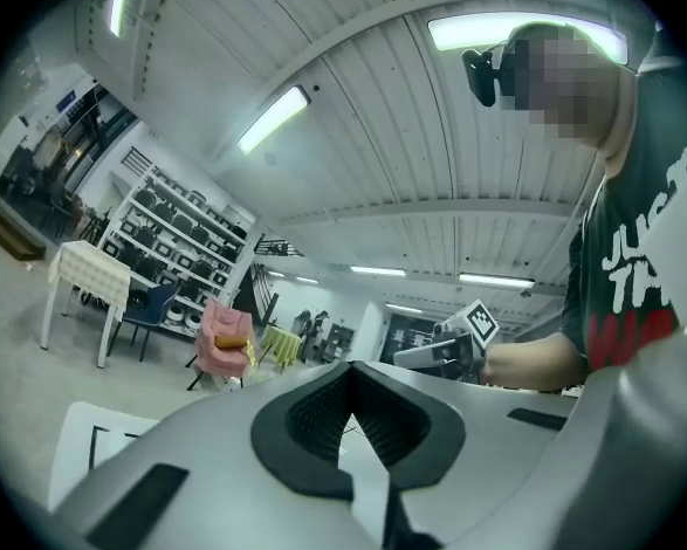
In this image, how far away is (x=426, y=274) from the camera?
3.83 m

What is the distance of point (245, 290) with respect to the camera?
6184 mm

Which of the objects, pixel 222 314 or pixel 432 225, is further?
pixel 432 225

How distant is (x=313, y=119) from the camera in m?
1.56

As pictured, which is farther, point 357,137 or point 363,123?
point 357,137

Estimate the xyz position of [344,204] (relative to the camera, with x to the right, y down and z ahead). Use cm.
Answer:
(1.7, -114.5, 275.1)

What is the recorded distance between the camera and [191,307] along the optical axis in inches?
91.09

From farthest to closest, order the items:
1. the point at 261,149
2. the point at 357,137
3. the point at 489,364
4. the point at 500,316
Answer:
the point at 500,316, the point at 261,149, the point at 357,137, the point at 489,364

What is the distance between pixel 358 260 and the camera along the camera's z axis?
4.49 metres

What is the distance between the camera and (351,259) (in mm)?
4562

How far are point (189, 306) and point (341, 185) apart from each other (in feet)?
9.81

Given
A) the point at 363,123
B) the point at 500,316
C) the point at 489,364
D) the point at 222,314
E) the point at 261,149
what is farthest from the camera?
the point at 500,316

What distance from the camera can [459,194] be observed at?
1.80m

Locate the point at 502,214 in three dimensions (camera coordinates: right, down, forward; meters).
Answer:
(1.792, -0.696, 1.542)

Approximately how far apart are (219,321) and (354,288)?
416.0 centimetres

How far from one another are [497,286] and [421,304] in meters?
2.57

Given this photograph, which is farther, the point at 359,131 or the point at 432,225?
the point at 432,225

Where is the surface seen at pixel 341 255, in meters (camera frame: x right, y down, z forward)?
(-0.061, -0.504, 4.575)

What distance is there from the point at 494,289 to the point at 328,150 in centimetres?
403.7

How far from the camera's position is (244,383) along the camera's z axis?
2.01 m

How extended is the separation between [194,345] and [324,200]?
3145 mm

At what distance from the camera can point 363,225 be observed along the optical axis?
10.118 ft

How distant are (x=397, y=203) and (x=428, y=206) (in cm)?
45.4
